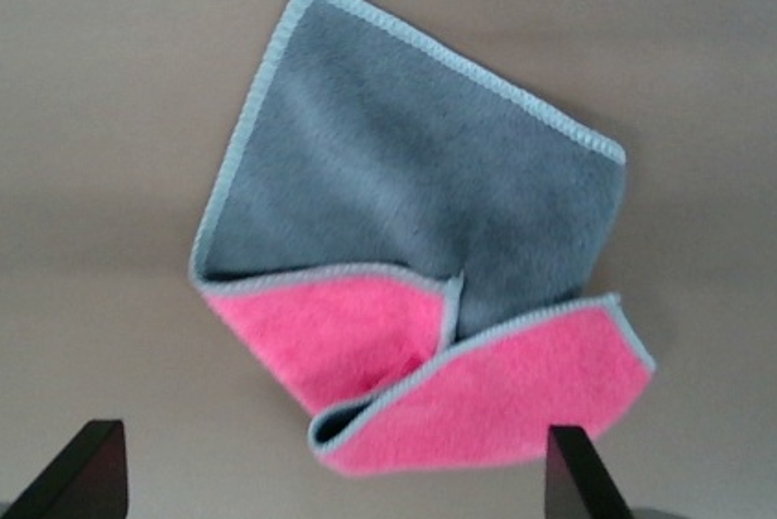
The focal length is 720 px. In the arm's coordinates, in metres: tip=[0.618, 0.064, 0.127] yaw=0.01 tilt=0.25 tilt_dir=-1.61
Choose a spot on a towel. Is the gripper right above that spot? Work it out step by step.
Towel: pixel (408, 222)
Going straight down, the gripper lands at: (362, 218)
Gap right in the picture ≈ 0.018 m
Gap up in the picture ≈ 0.000 m
Picture right, in the arm's axes = (cos(yaw), sin(yaw)) = (cos(0.01), sin(0.01)) = (1.000, 0.010)
Picture up, in the arm's axes = (-sin(yaw), cos(yaw)) = (-0.010, 1.000)
Move = gap right * picture right + gap up * picture up = 0.018 * (1.000, 0.010) + 0.000 * (-0.010, 1.000) = (0.018, 0.000) m
Goal = tip + move = (0.618, 0.064) + (0.018, 0.000) = (0.636, 0.064) m
Distance to move = sqrt(0.018^2 + 0.000^2) = 0.018 m
Lined up (within 0.02 m)? 0.018 < 0.02, so yes
